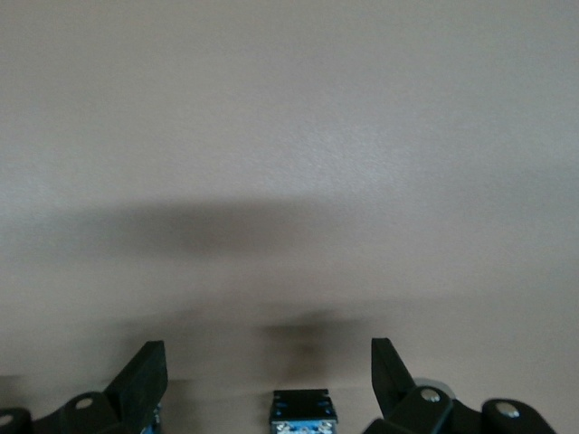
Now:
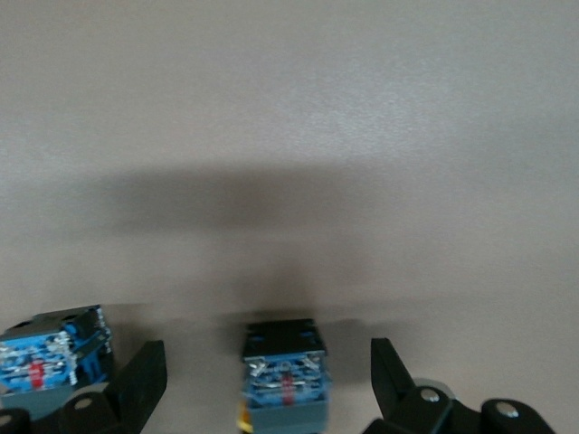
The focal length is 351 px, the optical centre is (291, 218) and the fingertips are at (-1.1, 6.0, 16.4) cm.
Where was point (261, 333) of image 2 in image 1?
[285, 400]
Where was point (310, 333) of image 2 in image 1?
[325, 402]
